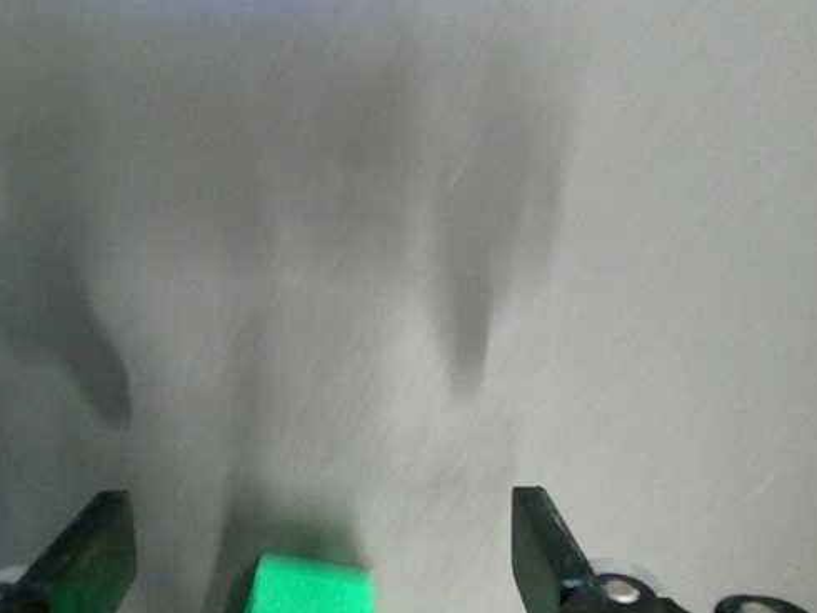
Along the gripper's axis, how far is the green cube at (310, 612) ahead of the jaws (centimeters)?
Roughly 1.4 cm.
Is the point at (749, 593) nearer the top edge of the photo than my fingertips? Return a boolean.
False.
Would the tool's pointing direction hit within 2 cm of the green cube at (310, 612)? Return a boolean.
False
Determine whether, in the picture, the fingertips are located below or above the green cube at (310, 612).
Above.
